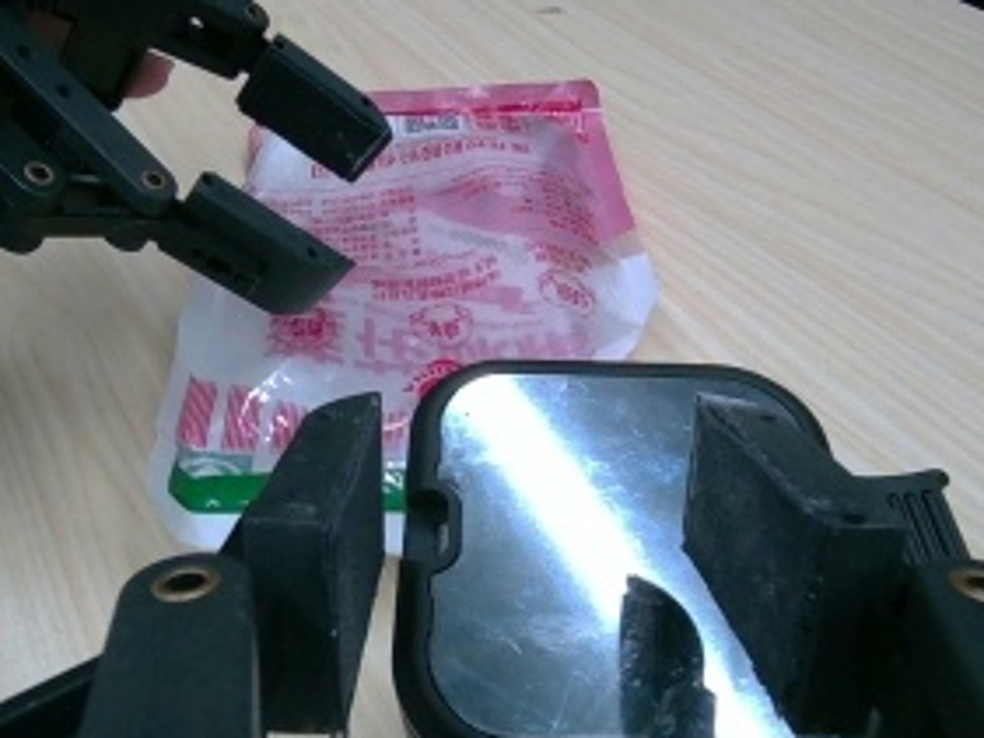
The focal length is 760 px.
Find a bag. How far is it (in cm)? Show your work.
Location: (484, 232)
Opposite edges: (183, 314), (649, 314)
Span in pixels = 649 − 183 = 466 px
Physical span ≈ 14.9 cm
Depth = focal length × physical span / span in pixels = 760 × 14.9 / 466 = 24.3 cm
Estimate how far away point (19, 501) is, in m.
0.224
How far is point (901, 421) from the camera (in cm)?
24.8
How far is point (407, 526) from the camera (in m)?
0.128
